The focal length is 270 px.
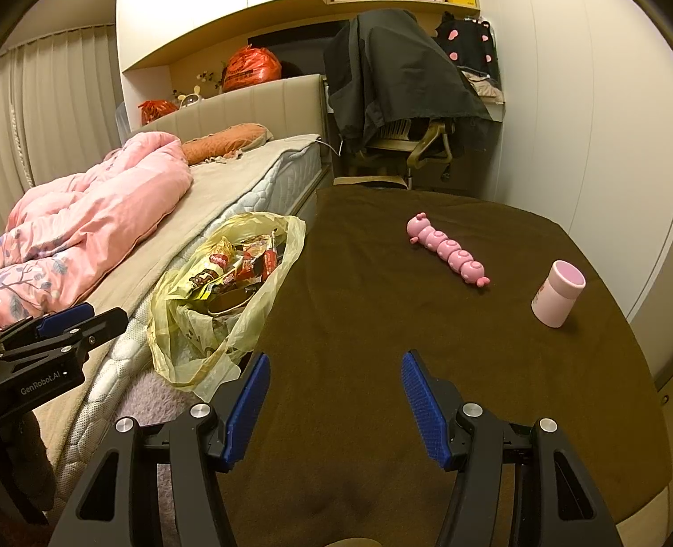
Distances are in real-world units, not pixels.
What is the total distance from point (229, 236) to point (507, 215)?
0.547 m

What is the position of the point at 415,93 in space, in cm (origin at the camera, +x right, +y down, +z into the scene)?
(29.8, -69.3, 85.8)

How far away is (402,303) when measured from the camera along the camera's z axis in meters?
0.295

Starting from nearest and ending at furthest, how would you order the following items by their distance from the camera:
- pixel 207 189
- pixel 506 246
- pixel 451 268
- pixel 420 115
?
1. pixel 451 268
2. pixel 506 246
3. pixel 207 189
4. pixel 420 115

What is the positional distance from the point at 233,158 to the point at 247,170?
0.310 m

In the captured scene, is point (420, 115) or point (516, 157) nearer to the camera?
point (420, 115)

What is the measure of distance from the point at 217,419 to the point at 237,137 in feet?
4.320

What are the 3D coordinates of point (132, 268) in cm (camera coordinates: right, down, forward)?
(-37.1, -1.5, 40.0)

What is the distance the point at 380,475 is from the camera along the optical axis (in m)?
0.156

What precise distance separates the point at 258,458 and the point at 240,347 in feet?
0.434

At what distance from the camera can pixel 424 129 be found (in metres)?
1.054

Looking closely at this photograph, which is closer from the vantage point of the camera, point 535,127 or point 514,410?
point 514,410

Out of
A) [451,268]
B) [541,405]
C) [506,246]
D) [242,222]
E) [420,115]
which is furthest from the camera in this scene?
[420,115]

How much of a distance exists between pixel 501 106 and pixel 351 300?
1435 millimetres

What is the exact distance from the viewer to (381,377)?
0.224 m

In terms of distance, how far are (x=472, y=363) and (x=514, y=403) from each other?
5.9cm

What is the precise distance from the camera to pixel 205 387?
0.243m

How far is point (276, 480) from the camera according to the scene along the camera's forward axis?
0.153 meters

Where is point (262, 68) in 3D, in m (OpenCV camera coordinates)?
(-0.412, -1.166, 1.192)

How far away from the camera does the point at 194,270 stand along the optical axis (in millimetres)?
373

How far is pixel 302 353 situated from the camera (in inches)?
9.74

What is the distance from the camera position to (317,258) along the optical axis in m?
0.362

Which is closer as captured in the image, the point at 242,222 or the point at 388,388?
the point at 388,388
